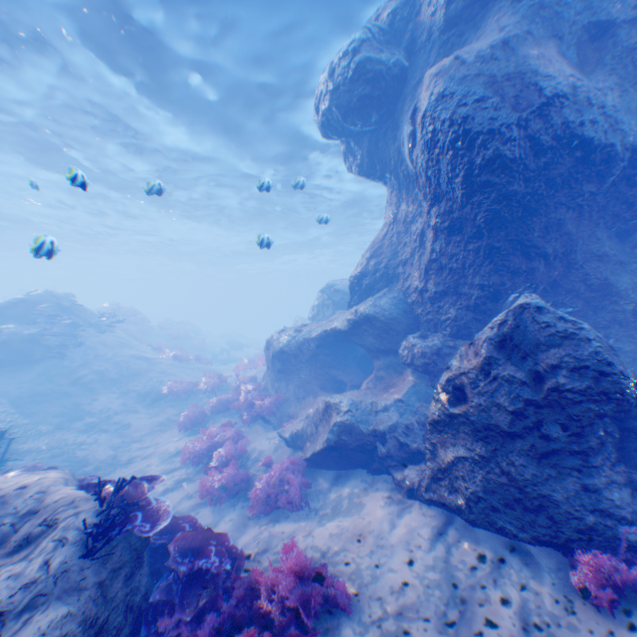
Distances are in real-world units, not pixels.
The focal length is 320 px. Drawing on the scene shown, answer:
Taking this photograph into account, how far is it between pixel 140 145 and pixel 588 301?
21.1 m

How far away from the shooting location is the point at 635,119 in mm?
6000

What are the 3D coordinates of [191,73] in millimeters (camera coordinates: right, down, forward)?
(-4924, -9521, 12359)

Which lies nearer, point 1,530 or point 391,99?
point 1,530

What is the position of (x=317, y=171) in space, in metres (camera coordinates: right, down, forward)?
(-0.10, -9.52, 20.66)

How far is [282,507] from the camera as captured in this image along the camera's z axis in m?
7.61

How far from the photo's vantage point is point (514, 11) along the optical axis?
6.34m

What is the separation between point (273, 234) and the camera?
118 feet

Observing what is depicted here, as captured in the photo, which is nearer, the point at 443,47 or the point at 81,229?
the point at 443,47

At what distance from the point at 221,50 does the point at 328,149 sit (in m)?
7.80

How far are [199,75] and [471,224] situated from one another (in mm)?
12258

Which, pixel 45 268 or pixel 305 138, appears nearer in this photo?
pixel 305 138

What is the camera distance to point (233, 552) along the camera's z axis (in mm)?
5031

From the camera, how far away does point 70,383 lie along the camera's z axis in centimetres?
1454

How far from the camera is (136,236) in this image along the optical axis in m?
36.9

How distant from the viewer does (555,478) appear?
452cm

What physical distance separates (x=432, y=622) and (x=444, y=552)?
110 centimetres

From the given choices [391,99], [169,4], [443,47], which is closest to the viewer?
[443,47]

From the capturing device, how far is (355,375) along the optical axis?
12.4 metres

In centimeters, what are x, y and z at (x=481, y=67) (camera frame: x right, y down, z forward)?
(314, -485, 615)

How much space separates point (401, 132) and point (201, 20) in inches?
305

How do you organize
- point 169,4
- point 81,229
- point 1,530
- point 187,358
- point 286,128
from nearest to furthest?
point 1,530 < point 169,4 < point 286,128 < point 187,358 < point 81,229

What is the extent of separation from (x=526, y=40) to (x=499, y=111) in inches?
75.5
